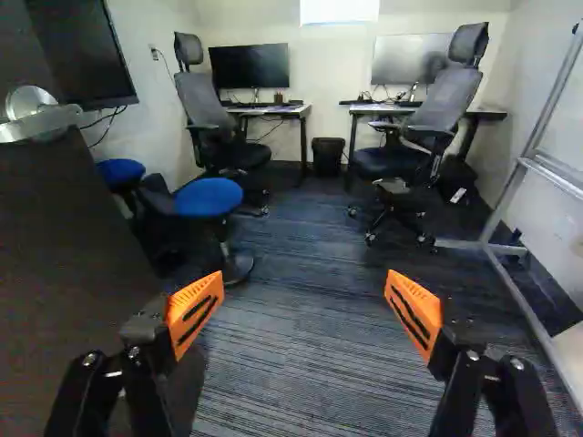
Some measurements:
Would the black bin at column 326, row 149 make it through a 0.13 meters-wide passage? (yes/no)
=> No.
